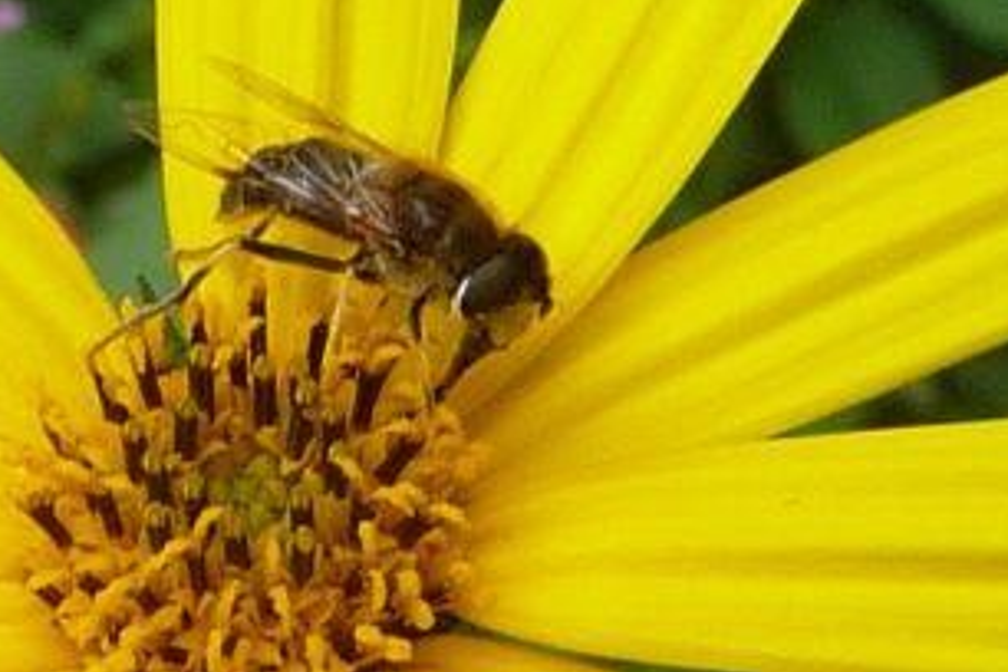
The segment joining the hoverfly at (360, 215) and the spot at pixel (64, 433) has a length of 0.013 meters.
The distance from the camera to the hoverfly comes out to 0.148 meters.
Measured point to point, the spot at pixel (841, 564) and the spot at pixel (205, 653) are 0.022 meters apart.
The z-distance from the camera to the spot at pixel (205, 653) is 0.145 meters.
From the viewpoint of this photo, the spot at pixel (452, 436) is 0.149 meters away.
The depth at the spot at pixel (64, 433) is 0.150 meters.
